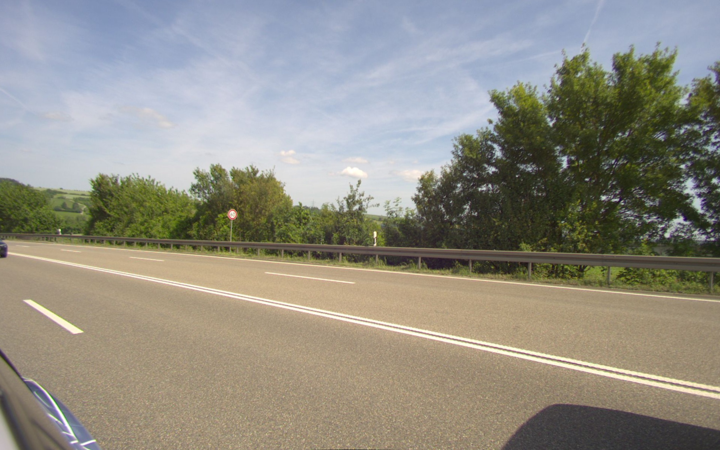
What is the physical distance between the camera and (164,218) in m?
33.3

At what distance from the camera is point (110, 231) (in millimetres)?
39647

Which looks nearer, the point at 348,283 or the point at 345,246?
the point at 348,283

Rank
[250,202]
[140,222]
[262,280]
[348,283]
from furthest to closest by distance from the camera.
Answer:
[140,222] > [250,202] > [262,280] > [348,283]

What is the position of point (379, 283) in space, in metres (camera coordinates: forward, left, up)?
(10.47, -0.70, -1.63)

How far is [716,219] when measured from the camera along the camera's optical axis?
1510 mm

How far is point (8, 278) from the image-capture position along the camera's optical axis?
476 inches

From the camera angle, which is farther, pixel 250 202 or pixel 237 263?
pixel 250 202

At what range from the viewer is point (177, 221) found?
3024cm

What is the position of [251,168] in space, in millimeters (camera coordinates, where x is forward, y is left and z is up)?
(29445, 8118, 4203)

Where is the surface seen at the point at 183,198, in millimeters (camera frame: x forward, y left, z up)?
(35849, 16416, 2317)

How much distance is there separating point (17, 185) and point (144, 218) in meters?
40.1

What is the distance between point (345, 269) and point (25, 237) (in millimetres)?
49800

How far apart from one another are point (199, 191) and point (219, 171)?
2.05 m

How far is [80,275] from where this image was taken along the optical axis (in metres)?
13.0

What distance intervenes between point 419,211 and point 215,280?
10.3 metres

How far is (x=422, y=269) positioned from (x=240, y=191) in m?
17.7

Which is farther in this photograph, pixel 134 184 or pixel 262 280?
pixel 134 184

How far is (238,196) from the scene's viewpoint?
89.1ft

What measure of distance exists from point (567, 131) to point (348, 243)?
10.7 meters

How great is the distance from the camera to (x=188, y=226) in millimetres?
30601

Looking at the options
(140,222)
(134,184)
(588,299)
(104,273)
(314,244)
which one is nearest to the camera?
(588,299)

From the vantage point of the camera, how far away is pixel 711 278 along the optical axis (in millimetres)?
1473
